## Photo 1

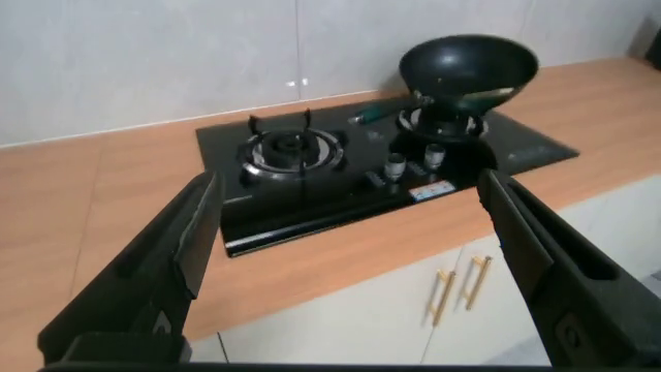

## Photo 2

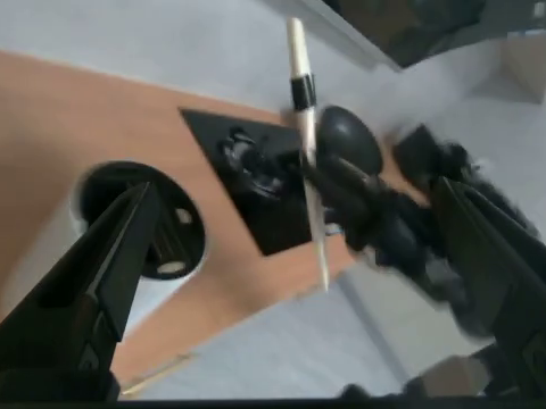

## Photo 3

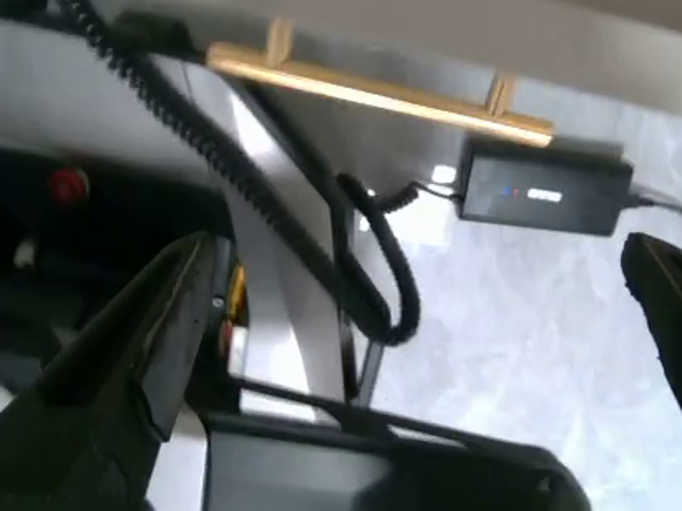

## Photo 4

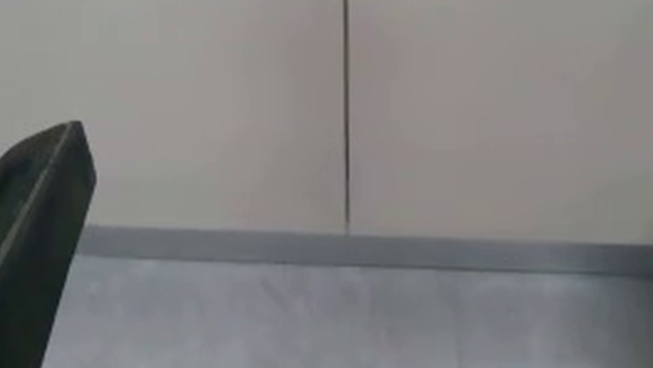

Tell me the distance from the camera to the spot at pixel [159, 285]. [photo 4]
935mm
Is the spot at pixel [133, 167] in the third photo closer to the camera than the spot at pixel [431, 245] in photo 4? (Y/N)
Y
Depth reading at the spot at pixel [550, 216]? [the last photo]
793mm
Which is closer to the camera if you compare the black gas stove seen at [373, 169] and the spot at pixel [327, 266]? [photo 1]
the spot at pixel [327, 266]
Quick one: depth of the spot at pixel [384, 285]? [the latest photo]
928mm
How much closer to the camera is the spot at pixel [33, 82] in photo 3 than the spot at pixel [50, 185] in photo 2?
91mm
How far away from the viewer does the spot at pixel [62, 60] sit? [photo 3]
406mm
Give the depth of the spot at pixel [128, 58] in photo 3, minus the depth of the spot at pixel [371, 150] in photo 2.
-857mm
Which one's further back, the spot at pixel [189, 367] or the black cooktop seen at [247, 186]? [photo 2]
the spot at pixel [189, 367]
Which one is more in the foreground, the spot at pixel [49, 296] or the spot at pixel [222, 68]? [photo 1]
the spot at pixel [49, 296]
